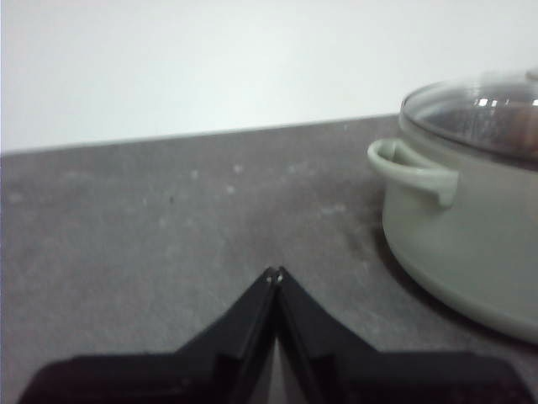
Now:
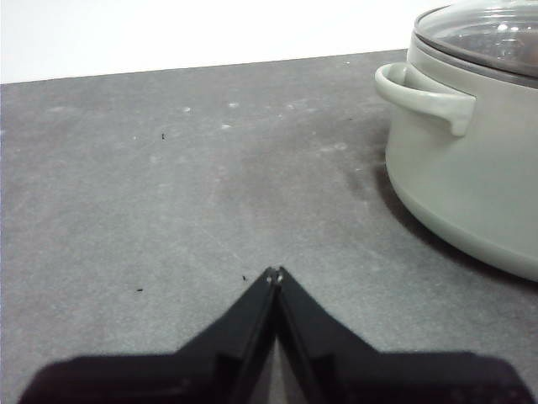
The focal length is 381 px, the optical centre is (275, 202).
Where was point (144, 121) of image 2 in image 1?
[154, 185]
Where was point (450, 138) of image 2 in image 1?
[439, 208]
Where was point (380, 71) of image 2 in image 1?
[371, 148]
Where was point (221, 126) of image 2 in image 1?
[227, 189]
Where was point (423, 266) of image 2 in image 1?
[423, 328]
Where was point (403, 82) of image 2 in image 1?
[393, 157]
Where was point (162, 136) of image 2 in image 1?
[171, 200]
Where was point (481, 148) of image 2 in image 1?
[467, 217]
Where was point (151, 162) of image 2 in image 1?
[160, 224]
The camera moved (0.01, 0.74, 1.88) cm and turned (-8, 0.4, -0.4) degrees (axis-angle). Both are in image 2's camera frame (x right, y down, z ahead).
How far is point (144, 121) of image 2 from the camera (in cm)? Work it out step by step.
Match in image 1: (154, 185)
Lens distortion: small
With the camera's turn undone = (154, 185) rotated by (8, -0.4, 0.4) degrees = (149, 130)
Disparity in y = 130 − 121 = 9 px, too small to triangulate
Depth by eye ≈ 49.7 cm
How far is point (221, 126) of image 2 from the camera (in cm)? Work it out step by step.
Match in image 1: (227, 189)
Lens distortion: small
With the camera's turn undone = (227, 189) rotated by (8, -0.4, 0.4) degrees = (224, 135)
Disparity in y = 135 − 126 = 9 px, too small to triangulate
Depth by eye ≈ 47.8 cm
